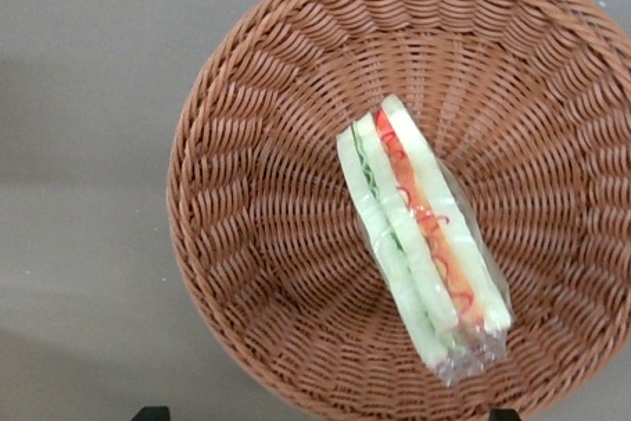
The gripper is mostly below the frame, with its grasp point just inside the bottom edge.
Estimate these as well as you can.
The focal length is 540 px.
the sandwich lateral position vs fingertips:
Right 35 millimetres.
gripper advance to level with the sandwich:
115 millimetres.
the basket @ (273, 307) forward distance from tips along the tool axis:
205 millimetres.
sideways move to the basket:
Left 55 millimetres.
